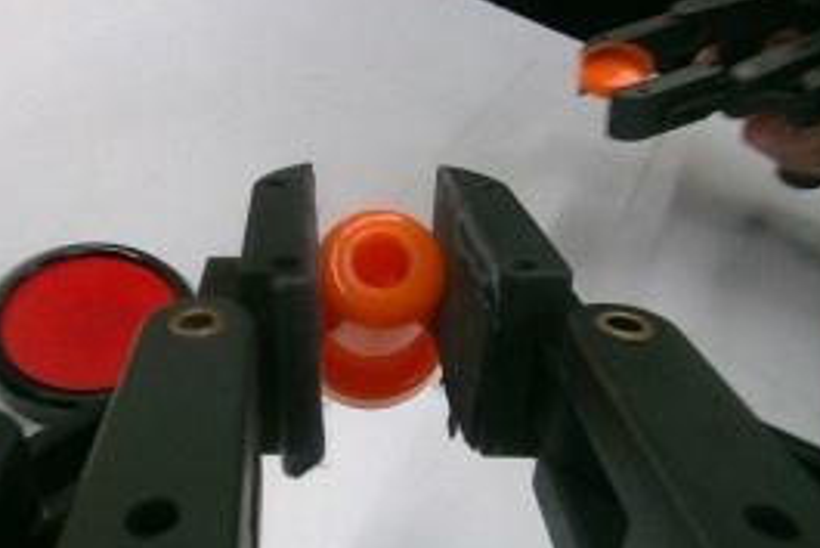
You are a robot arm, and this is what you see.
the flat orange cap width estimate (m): 0.028
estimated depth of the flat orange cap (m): 0.264
